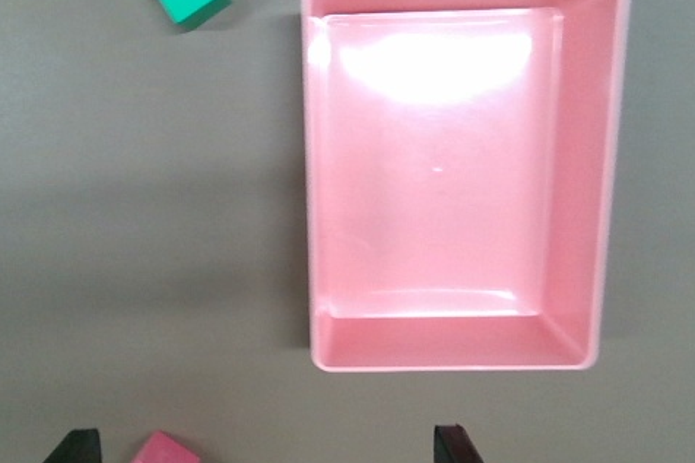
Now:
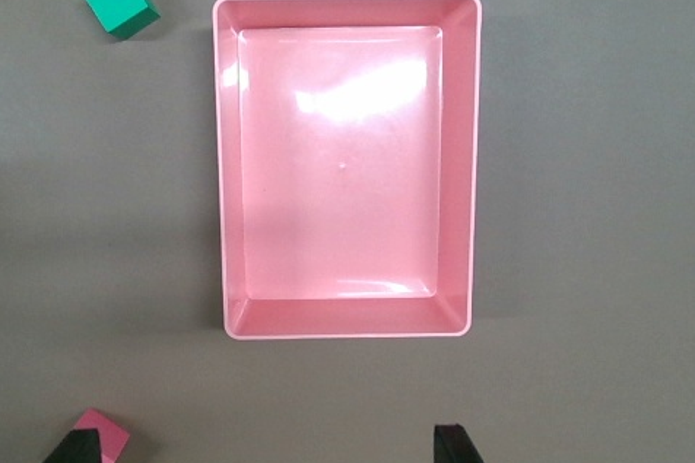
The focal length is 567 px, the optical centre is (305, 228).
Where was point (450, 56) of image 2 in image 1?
[572, 43]
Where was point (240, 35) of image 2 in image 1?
[325, 23]
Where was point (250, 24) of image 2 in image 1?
[339, 10]
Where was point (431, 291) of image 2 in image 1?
[536, 309]
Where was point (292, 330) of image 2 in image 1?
[388, 360]
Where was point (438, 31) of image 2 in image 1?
[557, 12]
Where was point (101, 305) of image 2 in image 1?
[169, 324]
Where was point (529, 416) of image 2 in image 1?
[641, 446]
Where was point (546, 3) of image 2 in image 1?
out of view
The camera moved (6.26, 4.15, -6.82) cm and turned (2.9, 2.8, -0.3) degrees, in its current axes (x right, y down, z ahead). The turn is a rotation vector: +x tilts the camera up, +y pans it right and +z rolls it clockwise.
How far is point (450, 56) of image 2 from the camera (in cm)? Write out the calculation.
Match in image 1: (572, 43)
Lens distortion: small
Corrected for the turn = (572, 43) rotated by (-2.9, -2.8, 0.3) degrees = (536, 79)
Shift in x = 536 - 450 = 86 px
Pixels from centre = 536 - 305 = 231 px
Depth = (focal length * move right - pixels from centre * move ahead) / shift = (567 * 6.26 - 231 * (-6.82)) / 86 = (3549.42 - (-1575.42)) / 86 = 5124.84 / 86 = 59.6 cm
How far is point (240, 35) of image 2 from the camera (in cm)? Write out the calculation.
Match in image 1: (325, 23)
Lens distortion: small
Corrected for the turn = (325, 23) rotated by (-2.9, -2.8, 0.3) degrees = (298, 55)
Shift in x = 298 - 240 = 58 px
Pixels from centre = 298 - 305 = -7 px
Depth = (focal length * move right - pixels from centre * move ahead) / shift = (567 * 6.26 - (-7) * (-6.82)) / 58 = (3549.42 - 47.74) / 58 = 3501.68 / 58 = 60.4 cm
